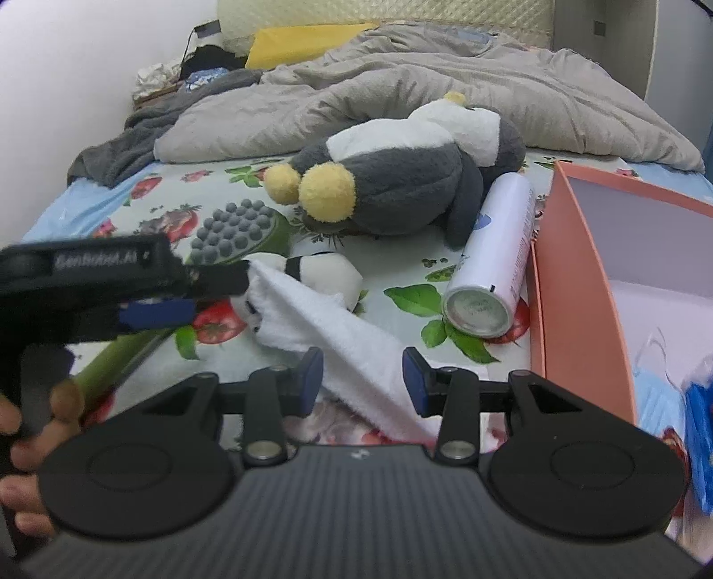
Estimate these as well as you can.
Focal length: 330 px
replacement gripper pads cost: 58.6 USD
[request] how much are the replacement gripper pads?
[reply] The replacement gripper pads cost 58.6 USD.
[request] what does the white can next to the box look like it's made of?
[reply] It looks like it's made of metal.
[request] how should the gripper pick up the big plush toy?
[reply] Gently squeeze its soft body and lift
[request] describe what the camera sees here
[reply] A black gripper is in front of a bed with a patterned sheet, holding a plush toy, a white can, an open box and some other small items, with a rumpled duvet at the back.
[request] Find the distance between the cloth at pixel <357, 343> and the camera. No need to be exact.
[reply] 8 inches
